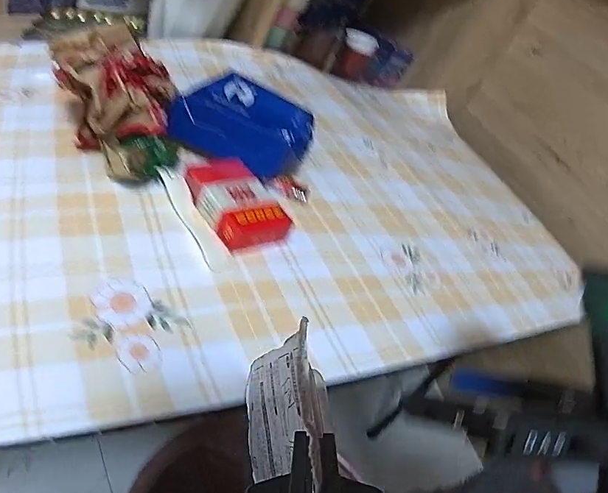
The camera's distance to the spot at (430, 324) comes out to 38.8 centimeters.
The range from the camera to the spot at (96, 333) is 24.7 centimeters.
From where the picture was taken, the spot at (23, 478) is about 53.4 centimeters away.
Looking through the camera, the spot at (12, 140) is about 34.4 centimeters away.
The real-world distance between the spot at (430, 324) and the spot at (12, 140) is approximately 41.5 centimeters.
The image puts the spot at (530, 27) at a depth of 84.4 centimeters.
The camera is separated from the spot at (440, 213) by 57.3 centimeters.
